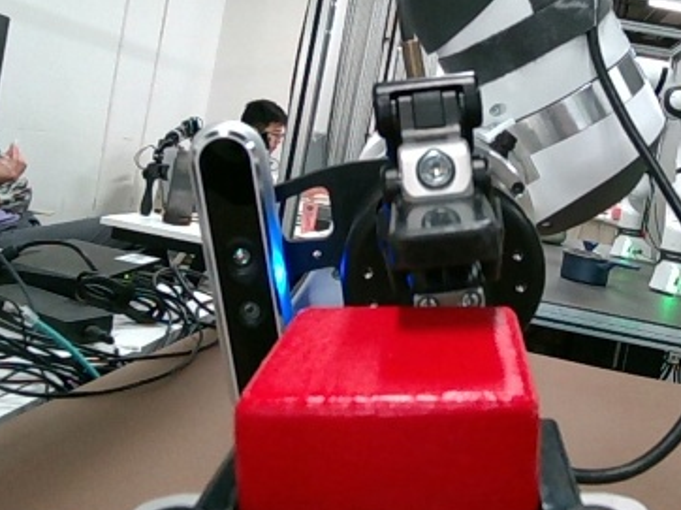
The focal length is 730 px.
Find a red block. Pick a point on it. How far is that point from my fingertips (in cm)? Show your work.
Where the fingertips would meet: at (400, 457), depth ≈ 16.4 cm
Red block: at (388, 422), depth ≈ 11.4 cm
Forward = object depth - fingertip depth = 11.4 - 16.4 = -5.0 cm
Right of the fingertips ≈ 0.1 cm
Down from the fingertips ≈ -2.4 cm
Straight-line distance = √(forward² + right² + down²) = √((-5.0)² + 0.1² + (-2.4)²) = 5.5 cm
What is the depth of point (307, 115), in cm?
134.0
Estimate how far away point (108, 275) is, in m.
1.08
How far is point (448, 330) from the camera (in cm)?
14.4
